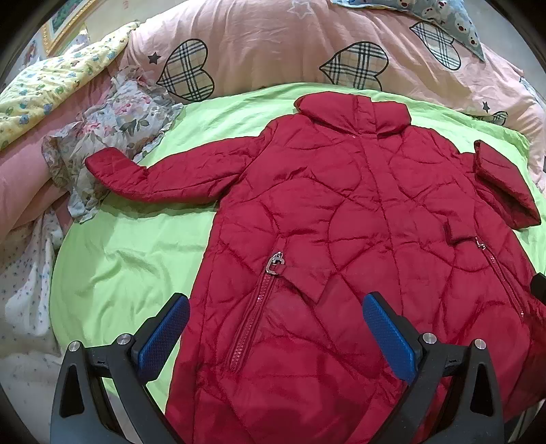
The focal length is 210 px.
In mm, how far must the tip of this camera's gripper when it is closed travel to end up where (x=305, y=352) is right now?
139

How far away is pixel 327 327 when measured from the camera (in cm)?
23.7

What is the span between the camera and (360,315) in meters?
0.238

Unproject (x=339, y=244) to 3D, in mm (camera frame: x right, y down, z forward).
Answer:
(97, 26, 301)

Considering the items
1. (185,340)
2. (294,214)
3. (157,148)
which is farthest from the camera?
(157,148)

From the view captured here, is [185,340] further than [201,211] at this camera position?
No

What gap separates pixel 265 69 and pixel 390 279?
24.24 inches

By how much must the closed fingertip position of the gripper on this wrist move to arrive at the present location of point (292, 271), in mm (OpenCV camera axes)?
(25, 22, 140)

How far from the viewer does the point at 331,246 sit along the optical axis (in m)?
0.302

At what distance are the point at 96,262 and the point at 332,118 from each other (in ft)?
2.054

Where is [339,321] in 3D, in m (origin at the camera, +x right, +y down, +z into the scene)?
(0.082, 0.118, 0.239)

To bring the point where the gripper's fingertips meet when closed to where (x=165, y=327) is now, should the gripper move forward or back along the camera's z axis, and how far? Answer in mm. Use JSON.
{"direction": "back", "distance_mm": 48}

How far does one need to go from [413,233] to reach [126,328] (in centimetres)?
50.2

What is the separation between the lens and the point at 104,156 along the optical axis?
0.373m

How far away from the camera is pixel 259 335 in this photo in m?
0.226

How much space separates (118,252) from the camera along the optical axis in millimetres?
355

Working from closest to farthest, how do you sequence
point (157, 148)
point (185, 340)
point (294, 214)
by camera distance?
point (185, 340) < point (294, 214) < point (157, 148)

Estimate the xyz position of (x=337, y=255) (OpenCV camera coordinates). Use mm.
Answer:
(91, 42, 292)

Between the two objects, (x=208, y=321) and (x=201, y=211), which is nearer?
(x=208, y=321)

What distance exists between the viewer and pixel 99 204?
0.428m

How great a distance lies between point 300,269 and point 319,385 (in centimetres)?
14.6

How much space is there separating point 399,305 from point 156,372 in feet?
0.896

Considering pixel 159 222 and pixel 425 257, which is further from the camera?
pixel 159 222

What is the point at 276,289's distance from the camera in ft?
0.872

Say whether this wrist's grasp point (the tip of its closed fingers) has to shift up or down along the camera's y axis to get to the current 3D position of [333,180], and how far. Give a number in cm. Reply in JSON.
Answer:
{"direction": "up", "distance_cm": 11.4}

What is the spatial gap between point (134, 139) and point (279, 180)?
0.421m

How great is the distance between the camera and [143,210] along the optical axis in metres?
0.407
